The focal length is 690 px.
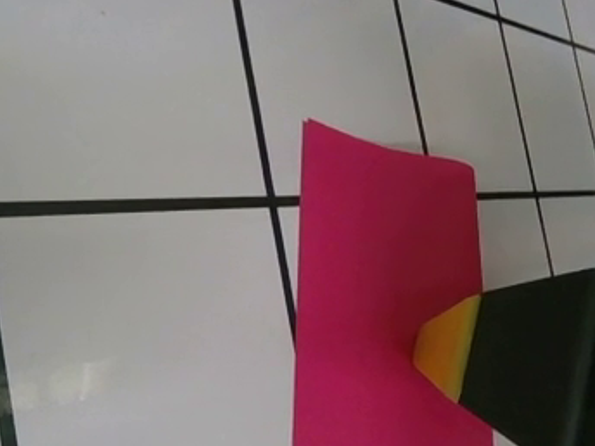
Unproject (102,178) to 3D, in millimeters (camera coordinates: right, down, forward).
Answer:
(-54, -12, 188)

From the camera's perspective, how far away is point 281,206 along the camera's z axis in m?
0.236

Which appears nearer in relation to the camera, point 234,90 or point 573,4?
point 234,90

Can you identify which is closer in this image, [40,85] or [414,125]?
[40,85]

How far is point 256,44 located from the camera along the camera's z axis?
24.5cm

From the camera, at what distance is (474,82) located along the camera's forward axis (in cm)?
35.4

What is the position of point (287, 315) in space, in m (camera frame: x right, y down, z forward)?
(-0.003, 0.031, 0.227)

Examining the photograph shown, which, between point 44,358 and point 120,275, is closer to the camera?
point 44,358

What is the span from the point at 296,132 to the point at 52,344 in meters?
0.120

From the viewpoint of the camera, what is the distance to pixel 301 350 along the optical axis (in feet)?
0.748

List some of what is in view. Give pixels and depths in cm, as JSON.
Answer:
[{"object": "paper", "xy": [383, 412], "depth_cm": 25.1}]

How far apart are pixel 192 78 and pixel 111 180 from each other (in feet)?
0.161

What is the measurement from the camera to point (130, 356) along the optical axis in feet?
0.598

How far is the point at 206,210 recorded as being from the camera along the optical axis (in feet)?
0.696

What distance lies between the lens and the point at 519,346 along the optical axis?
20.8 cm

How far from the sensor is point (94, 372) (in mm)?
174

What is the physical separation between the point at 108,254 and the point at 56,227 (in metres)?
0.016

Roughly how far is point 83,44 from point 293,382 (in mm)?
122
